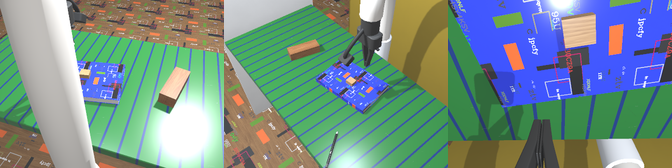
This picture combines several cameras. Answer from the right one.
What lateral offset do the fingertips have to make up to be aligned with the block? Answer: Right by 0.034 meters
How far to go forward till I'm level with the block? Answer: 0.080 meters
